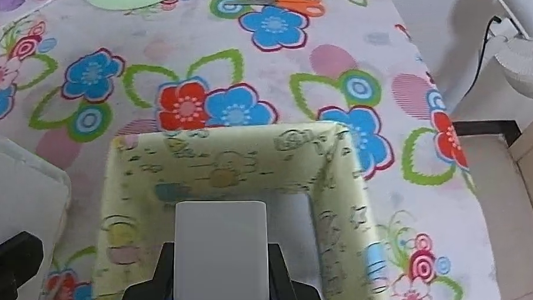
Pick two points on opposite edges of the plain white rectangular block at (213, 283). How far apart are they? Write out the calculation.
Physical span ≈ 2.5 cm
Edges: (174, 283), (268, 283)
Span in the image = 268 − 174 = 94 px
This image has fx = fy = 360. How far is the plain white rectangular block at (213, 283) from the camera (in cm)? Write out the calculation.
Distance from the camera = focal length × physical span ÷ span in the image = 360 × 2.5 ÷ 94 = 9.6 cm
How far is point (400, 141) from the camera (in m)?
0.33
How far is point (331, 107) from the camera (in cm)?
34.8
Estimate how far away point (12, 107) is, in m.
0.38
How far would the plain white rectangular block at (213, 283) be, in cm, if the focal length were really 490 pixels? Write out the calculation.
Distance from the camera = focal length × physical span ÷ span in the image = 490 × 2.5 ÷ 94 = 13.0 cm
